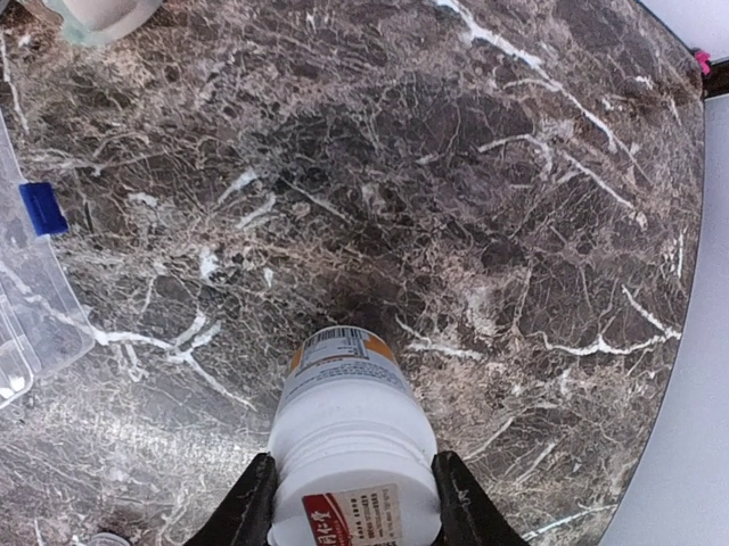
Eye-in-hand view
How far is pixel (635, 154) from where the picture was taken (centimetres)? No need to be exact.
The camera is 24 cm from pixel (635, 154).

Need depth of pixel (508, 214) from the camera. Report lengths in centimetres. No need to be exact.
Somewhere near 22 cm.

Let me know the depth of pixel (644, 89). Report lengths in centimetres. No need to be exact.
24 cm, roughly.

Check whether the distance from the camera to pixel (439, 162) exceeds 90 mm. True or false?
True

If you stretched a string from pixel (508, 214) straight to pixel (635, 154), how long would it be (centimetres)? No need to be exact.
That's roughly 14 cm.

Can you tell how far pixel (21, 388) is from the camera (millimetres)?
Approximately 155 mm.

